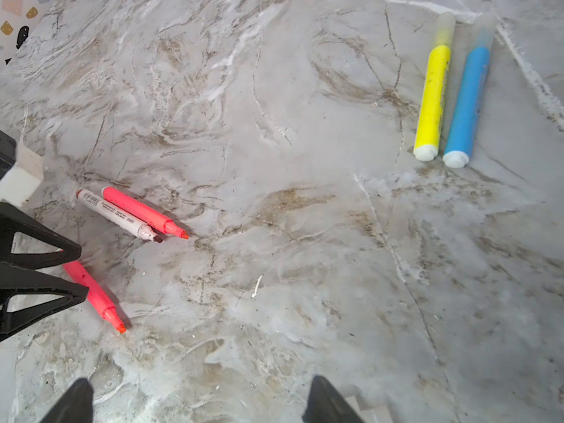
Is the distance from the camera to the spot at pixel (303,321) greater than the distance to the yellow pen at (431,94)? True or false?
False
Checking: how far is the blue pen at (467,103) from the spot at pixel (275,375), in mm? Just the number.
237
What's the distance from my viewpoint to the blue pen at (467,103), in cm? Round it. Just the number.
29
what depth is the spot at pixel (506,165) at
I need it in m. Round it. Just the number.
0.28
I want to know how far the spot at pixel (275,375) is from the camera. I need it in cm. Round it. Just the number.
24
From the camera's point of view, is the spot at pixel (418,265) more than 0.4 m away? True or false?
False
